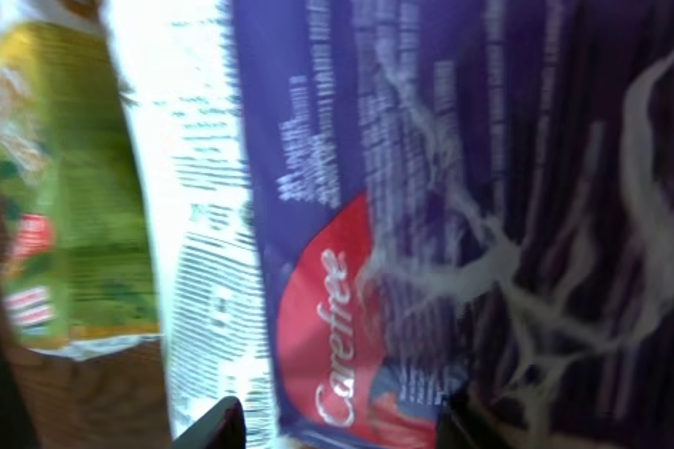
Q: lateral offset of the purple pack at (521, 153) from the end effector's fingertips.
1.2 inches to the right
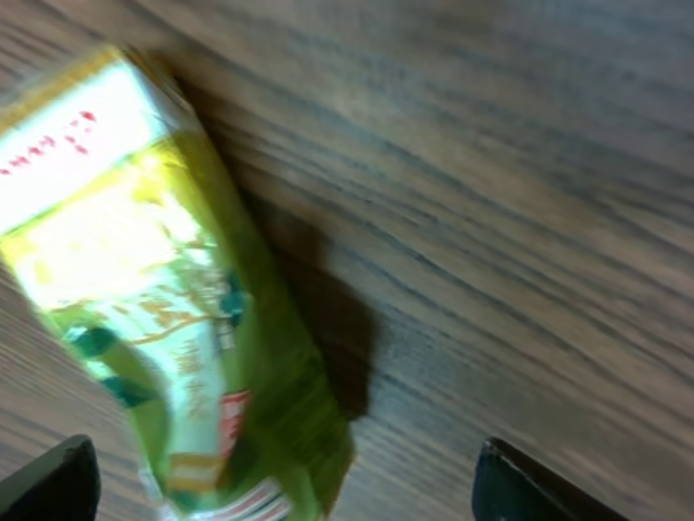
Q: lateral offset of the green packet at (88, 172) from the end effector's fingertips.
1.5 inches to the left
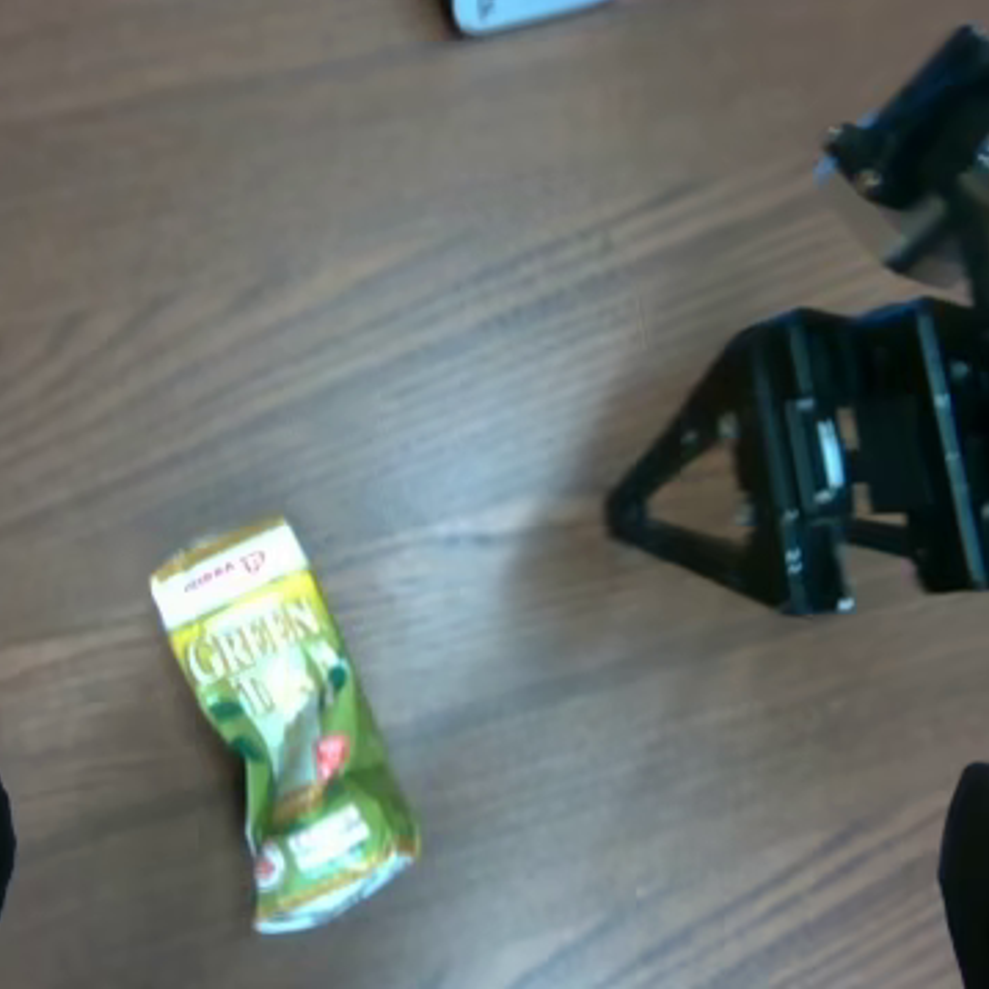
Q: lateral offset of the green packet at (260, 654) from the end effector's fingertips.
2.7 inches to the left
